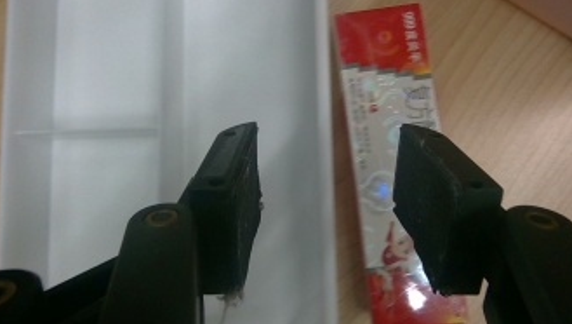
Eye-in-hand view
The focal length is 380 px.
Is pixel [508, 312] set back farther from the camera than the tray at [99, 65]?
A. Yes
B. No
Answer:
B. No
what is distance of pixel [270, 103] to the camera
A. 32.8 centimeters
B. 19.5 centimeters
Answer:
B. 19.5 centimeters
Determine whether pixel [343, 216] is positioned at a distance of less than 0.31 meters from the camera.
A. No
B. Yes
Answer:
B. Yes
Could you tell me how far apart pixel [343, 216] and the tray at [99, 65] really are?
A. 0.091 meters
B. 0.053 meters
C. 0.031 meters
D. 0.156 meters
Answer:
D. 0.156 meters
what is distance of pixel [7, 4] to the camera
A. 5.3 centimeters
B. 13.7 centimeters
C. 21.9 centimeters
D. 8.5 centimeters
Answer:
C. 21.9 centimeters
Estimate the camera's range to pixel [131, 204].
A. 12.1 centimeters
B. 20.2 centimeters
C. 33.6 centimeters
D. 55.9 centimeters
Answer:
B. 20.2 centimeters
